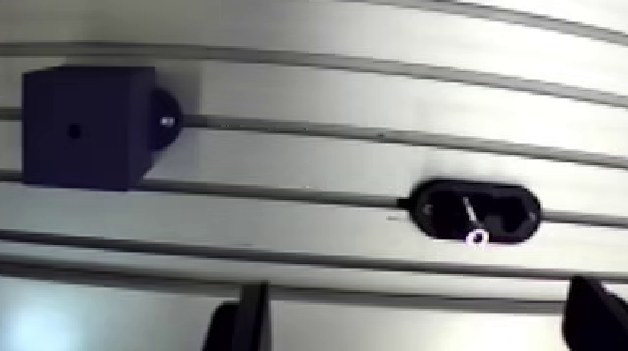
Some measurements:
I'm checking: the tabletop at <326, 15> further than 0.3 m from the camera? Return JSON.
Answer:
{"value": true}
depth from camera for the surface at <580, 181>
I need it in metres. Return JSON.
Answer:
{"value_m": 0.461}
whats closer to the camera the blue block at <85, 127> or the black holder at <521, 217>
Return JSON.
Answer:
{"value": "blue block"}
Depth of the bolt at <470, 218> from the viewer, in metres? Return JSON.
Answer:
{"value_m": 0.433}
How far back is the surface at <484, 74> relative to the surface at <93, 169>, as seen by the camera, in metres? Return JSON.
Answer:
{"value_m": 0.068}
